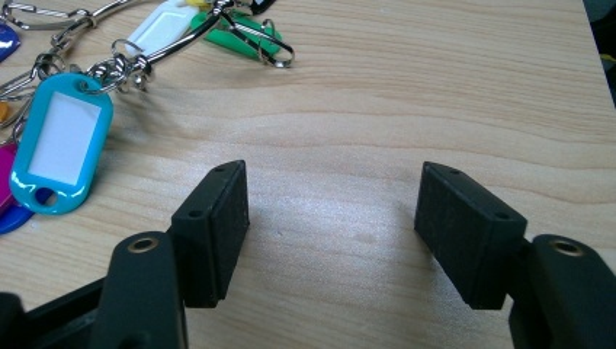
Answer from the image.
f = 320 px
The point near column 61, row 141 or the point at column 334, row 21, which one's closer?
point near column 61, row 141
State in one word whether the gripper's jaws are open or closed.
Open
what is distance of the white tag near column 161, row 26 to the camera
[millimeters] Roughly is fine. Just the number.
154
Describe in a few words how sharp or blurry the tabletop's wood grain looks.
Fairly sharp, slightly grainy
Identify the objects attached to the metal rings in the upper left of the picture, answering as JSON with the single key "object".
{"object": "key tags"}
